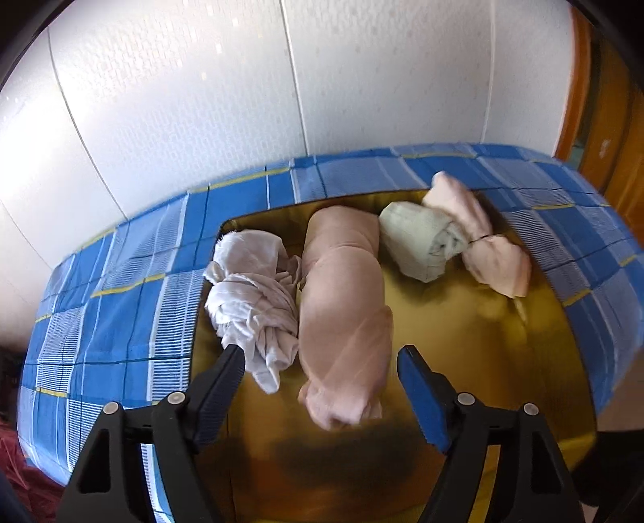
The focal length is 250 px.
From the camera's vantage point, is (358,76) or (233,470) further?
(358,76)

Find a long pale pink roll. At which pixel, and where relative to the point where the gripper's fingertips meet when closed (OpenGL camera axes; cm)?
(341, 298), offset (1.3, 2.4, -1.1)

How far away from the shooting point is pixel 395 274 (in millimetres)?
224

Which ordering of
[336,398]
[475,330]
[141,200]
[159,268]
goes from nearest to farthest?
[336,398] < [475,330] < [159,268] < [141,200]

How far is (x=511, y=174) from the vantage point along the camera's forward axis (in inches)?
12.38

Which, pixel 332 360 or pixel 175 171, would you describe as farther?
pixel 175 171

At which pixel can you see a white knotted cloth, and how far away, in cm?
(253, 301), 15.5 cm

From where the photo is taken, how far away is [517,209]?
261 mm

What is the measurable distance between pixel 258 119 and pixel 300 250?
9.80 inches

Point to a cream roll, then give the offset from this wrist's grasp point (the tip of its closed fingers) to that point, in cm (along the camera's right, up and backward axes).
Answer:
[418, 241], offset (7.9, 6.5, -5.4)

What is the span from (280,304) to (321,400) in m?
0.070

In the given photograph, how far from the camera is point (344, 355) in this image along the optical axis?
0.407 ft

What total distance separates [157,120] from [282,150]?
226 mm

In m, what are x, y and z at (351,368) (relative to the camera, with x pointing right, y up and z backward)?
(0.016, -0.045, -0.120)

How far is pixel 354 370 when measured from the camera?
0.389 feet

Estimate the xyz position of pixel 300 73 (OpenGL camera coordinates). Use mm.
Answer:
(-29, 309, -275)

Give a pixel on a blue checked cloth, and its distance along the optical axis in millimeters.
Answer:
(120, 289), 259 millimeters

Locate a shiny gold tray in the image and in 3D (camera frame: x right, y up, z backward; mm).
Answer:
(463, 334), at (123, -47, -182)

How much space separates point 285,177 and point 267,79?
0.165m

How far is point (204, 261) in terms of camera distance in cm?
26.6

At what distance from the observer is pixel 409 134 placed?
37.9 cm

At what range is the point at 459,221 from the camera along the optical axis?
18.0 centimetres
